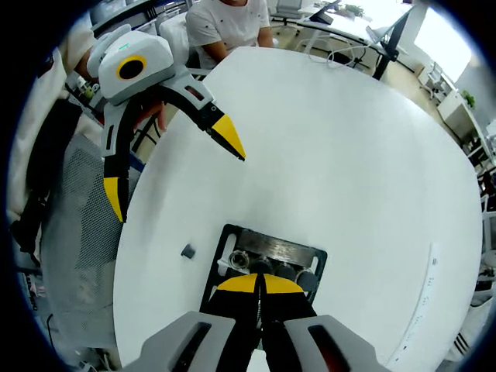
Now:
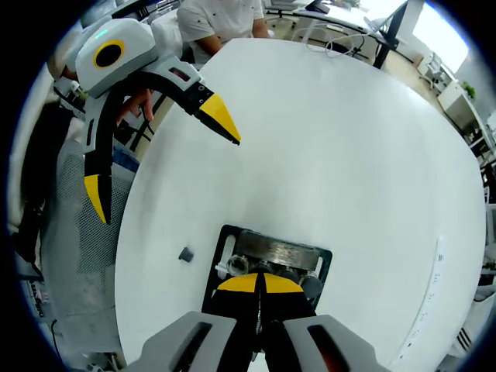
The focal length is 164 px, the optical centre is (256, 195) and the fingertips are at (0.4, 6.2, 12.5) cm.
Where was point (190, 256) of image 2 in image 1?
[192, 252]
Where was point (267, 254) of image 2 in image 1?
[267, 250]
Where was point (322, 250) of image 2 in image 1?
[317, 250]
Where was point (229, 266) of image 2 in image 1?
[230, 261]
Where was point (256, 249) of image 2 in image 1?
[256, 246]
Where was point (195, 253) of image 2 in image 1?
[197, 249]
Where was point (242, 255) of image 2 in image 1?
[243, 250]
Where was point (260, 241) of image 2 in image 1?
[260, 238]
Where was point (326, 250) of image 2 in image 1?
[321, 250]
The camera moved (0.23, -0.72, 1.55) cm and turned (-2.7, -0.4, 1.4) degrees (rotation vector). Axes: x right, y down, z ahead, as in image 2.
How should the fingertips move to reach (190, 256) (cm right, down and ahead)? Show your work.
Same point in image 1: (192, 252)
Lens distortion: too large to triangulate
Estimated depth ≈ 18.1 cm
Right of the camera ≈ -8.1 cm
Down from the camera ≈ 7.4 cm
From the fingertips = (right, down, depth) − fingertips = (-8.1, 7.4, 18.1) − (0.4, 6.2, 12.5) = (-8.5, 1.2, 5.6) cm
Would the fingertips close on that exact spot? no
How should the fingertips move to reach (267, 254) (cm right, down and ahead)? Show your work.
Same point in image 1: (267, 250)
Lens distortion: small
Corrected for the turn = (267, 250) rotated by (2.7, 0.4, -1.4) degrees = (269, 241)
Parallax in y = 241 − 254 = -13 px
Pixels from centre = 241 − 195 = 46 px
Depth = (focal length × move down − pixels from centre × move ahead) ÷ parallax = (164 × (-0.72) − 46 × 1.55) ÷ (-13) = (-118.08 − 71.3) ÷ (-13) = -189.38 ÷ (-13) = 14.6 cm
Right of the camera ≈ 1.0 cm
Down from the camera ≈ 5.4 cm
From the fingertips = (right, down, depth) − fingertips = (1.0, 5.4, 14.6) − (0.4, 6.2, 12.5) = (0.6, -0.8, 2.1) cm
Would the fingertips close on that exact spot? no
